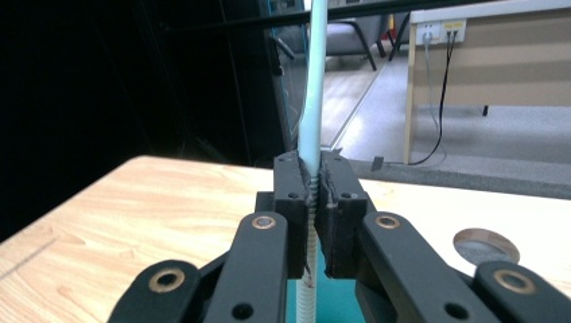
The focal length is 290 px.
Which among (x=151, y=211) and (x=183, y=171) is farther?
(x=183, y=171)

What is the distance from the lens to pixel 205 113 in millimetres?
1448

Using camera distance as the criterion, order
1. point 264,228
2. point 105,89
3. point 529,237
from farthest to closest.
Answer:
point 105,89, point 529,237, point 264,228

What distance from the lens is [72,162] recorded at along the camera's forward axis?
1051 millimetres

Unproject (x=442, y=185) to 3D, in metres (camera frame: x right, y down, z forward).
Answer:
(0.718, 0.109, 1.329)

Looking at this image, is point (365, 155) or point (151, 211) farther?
point (365, 155)

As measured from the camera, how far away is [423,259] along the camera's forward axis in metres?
0.058

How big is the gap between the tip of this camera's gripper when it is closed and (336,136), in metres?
1.824

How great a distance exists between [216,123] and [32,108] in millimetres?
705

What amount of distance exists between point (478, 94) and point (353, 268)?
1.380m

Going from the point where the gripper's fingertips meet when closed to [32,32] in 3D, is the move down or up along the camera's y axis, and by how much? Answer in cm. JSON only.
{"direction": "up", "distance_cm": 41.1}

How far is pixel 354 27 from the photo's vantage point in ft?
9.531

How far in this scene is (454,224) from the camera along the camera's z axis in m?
0.287

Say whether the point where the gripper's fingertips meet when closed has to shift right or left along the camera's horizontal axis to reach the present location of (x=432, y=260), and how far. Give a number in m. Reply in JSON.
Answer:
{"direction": "right", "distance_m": 0.020}

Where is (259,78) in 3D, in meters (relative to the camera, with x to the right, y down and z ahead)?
(-0.120, -0.385, 1.368)

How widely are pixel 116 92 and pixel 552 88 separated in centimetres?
168.5

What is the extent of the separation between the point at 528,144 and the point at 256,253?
6.200 feet

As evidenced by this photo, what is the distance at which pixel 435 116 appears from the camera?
1806 mm

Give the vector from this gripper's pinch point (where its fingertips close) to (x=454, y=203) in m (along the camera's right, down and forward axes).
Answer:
(0.171, 0.039, 0.197)

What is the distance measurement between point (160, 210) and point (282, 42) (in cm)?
122.9

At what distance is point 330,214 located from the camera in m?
0.078

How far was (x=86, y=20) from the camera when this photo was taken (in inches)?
42.27

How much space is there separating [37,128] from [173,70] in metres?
0.554

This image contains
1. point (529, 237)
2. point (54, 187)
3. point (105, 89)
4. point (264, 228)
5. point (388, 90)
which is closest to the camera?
point (264, 228)

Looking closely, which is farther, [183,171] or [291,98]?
[291,98]

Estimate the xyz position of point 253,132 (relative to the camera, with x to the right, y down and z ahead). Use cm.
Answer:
(-16.1, -14.8, 152.2)

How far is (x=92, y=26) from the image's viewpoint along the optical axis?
1093 mm
